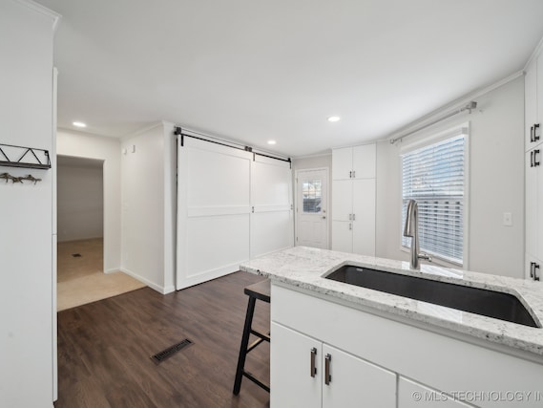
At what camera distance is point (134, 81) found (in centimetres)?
214

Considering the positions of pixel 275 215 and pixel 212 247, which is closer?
pixel 212 247

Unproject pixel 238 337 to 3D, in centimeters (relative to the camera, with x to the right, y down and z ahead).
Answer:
(-32, 132, 218)

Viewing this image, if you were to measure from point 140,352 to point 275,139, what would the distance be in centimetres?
347

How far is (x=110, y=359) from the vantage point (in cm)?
192

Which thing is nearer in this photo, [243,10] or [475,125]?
[243,10]

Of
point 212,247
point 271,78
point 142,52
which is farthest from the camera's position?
point 212,247

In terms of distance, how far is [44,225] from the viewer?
1.38 meters

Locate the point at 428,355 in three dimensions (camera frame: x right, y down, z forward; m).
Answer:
(0.54, 0.52, 0.73)

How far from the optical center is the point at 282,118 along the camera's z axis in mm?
3003

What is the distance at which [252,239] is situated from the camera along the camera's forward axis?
4.55 m

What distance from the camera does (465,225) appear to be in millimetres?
2278

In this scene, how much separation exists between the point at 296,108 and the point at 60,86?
2438 mm

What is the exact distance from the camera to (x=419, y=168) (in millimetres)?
3134

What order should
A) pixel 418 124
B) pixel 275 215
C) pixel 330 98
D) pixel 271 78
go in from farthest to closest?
pixel 275 215, pixel 418 124, pixel 330 98, pixel 271 78

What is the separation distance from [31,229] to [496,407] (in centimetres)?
224

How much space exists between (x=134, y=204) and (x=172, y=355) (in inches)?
105

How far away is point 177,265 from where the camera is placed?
3.26 metres

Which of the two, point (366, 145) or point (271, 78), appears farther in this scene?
point (366, 145)

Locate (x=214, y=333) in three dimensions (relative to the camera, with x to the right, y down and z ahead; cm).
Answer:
(-57, 132, 225)

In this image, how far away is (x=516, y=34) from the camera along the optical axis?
1434mm

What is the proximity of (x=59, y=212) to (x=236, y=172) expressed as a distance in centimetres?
633

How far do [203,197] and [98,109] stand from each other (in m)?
1.70
